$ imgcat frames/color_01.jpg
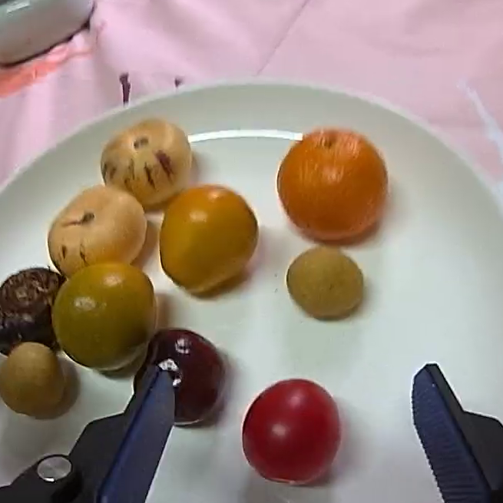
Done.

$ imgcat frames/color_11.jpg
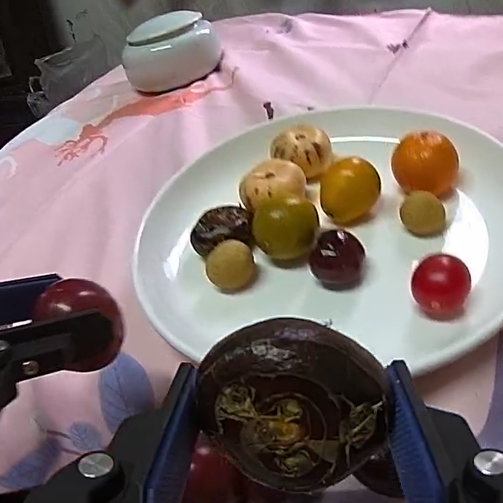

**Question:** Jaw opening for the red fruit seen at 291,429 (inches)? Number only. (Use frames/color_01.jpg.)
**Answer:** 1.1

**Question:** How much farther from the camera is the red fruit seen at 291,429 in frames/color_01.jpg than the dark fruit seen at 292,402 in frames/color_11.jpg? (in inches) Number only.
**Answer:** 0.9

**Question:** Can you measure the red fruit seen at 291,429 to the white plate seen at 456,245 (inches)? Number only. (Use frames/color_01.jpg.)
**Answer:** 4.0

